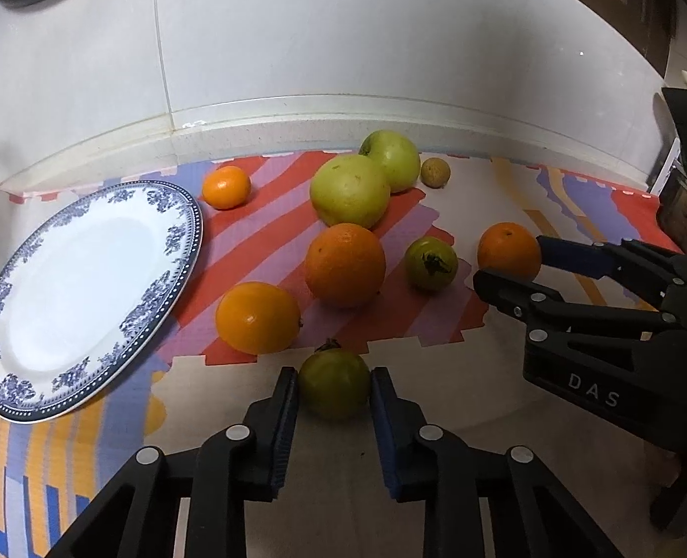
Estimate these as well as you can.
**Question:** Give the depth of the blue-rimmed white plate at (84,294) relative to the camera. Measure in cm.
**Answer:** 14.7 centimetres

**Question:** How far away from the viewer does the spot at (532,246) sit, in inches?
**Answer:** 6.1 inches

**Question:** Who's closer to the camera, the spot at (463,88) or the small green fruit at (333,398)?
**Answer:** the small green fruit at (333,398)

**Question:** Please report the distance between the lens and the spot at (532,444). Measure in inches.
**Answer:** 4.3 inches

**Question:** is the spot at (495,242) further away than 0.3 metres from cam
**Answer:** no

